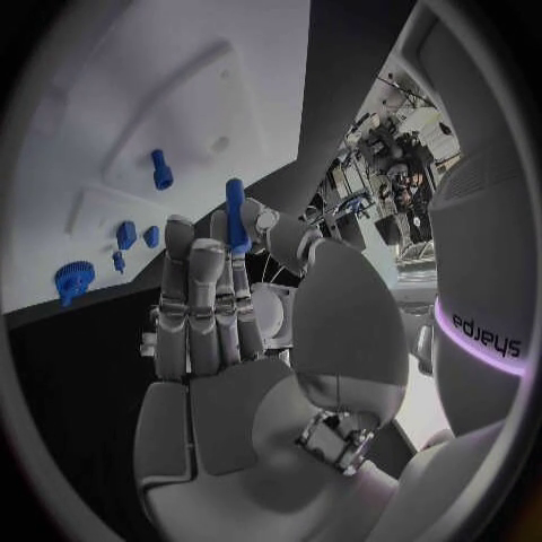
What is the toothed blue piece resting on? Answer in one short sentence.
It is resting on the white surface.
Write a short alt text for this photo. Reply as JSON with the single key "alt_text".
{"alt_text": "Fisheye view of a grey robotic hand pinching a blue part beside a white surface with other small blue parts on it"}
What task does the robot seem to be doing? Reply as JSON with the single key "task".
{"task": "handling a blue part with its fingers, possibly picking it up or placing it"}
Range to the blue stud at (162, 169)?
78 millimetres
Would you say the spot at (239, 116) sits under 40 millimetres away from the camera?
nope
